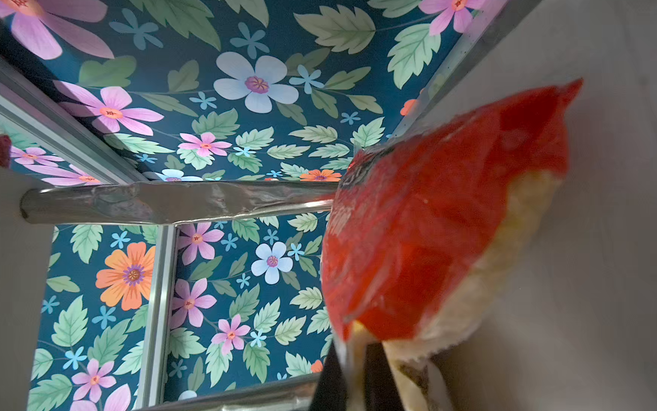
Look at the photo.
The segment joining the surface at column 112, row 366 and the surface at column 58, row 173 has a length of 33.0 cm.
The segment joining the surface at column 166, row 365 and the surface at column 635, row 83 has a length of 67.5 cm.
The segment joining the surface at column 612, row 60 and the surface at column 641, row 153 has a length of 2.6 cm.
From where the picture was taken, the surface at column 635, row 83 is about 5.6 cm away.
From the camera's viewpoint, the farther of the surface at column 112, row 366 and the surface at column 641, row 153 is the surface at column 112, row 366.
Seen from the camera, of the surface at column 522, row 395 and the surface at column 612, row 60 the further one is the surface at column 522, row 395.
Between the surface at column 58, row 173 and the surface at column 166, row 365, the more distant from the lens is the surface at column 166, row 365.
